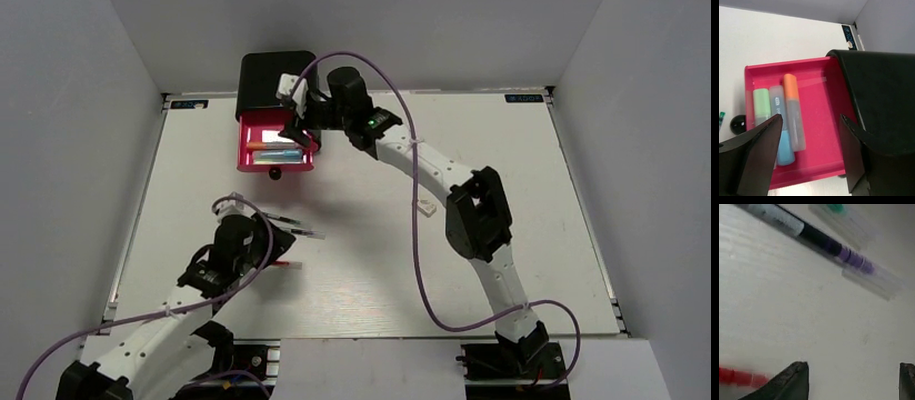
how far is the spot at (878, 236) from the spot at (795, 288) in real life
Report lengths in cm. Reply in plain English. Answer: Best guess: 6.8 cm.
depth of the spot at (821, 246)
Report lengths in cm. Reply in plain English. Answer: About 21.1 cm from the camera.
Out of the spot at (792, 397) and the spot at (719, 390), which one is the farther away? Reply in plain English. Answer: The spot at (719, 390).
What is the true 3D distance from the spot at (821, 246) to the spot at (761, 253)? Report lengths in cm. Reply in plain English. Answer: Approximately 3.4 cm.
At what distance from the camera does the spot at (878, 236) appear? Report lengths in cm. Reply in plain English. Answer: Depth: 23.8 cm.
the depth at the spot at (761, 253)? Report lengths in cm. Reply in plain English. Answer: Somewhere near 20.0 cm.
